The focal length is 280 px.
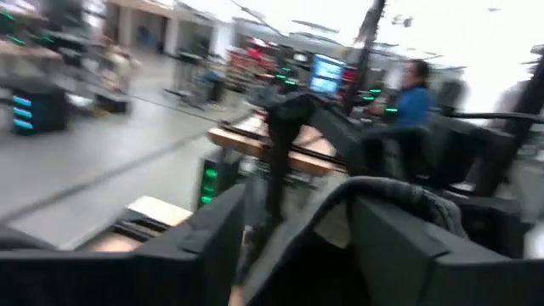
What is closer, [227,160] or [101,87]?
[227,160]

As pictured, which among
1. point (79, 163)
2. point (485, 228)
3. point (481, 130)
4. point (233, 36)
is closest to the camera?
point (485, 228)

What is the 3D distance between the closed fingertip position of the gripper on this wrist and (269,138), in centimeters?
46.6

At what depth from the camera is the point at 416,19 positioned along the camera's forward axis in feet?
12.424

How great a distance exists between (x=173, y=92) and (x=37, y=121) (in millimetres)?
2778

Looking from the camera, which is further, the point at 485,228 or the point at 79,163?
the point at 79,163

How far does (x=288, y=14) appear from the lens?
4974 millimetres

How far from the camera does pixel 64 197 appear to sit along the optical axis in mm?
2117

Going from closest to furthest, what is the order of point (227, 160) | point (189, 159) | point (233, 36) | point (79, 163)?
point (227, 160) → point (79, 163) → point (189, 159) → point (233, 36)

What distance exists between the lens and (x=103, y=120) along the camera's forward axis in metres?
3.864

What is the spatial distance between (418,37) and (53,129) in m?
4.796

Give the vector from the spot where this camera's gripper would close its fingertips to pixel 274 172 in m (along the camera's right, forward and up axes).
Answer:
(-0.009, 0.471, -0.019)

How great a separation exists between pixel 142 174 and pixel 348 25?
4209mm

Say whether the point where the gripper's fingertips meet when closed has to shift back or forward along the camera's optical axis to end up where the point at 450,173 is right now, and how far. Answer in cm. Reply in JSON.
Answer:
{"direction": "forward", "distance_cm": 17.8}

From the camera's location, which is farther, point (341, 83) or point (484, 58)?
point (484, 58)

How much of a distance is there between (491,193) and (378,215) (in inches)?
19.67

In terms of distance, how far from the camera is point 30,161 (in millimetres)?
2447

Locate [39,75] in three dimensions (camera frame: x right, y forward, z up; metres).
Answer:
(-2.732, 3.171, 0.931)

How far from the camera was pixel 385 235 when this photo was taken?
0.252 ft

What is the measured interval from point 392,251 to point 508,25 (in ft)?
16.020

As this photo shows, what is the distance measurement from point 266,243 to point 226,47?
206.80 inches

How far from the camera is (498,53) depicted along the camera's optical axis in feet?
11.838

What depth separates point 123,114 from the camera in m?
4.302

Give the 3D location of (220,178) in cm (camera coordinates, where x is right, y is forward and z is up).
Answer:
(-35.8, 185.2, -16.0)

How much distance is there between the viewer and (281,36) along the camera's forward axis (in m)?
5.091

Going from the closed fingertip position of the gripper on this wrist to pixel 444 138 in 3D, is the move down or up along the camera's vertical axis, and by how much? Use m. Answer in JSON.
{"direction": "up", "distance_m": 0.037}

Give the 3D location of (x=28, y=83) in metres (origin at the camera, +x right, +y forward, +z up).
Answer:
(-2.645, 2.932, 0.769)
